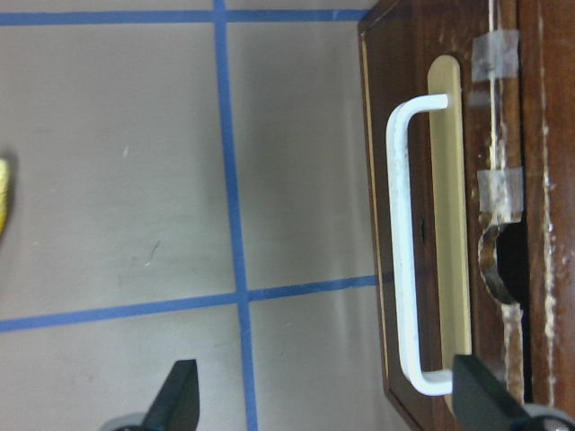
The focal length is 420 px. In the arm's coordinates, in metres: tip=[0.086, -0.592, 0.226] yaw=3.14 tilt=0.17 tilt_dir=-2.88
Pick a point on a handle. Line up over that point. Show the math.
Handle: at (428, 382)
Going straight down, the gripper lands at: (265, 265)
Offset right in the image ~ 0.074 m
Offset up in the image ~ -0.042 m
Image right, in the arm's axes = (cos(yaw), sin(yaw)) = (cos(3.14), sin(3.14)) = (-1.000, 0.002)
Image up, in the arm's axes = (-sin(yaw), cos(yaw)) = (-0.002, -1.000)
Move = offset right * image right + offset up * image up = 0.074 * (-1.000, 0.002) + (-0.042) * (-0.002, -1.000) = (-0.074, 0.042) m
Target = tip + move = (0.086, -0.592) + (-0.074, 0.042) = (0.012, -0.550) m
Length of the move = sqrt((-0.074)**2 + 0.042**2) = 0.085 m
Lined up before the move (within 0.02 m)? 0.085 >= 0.02, so no
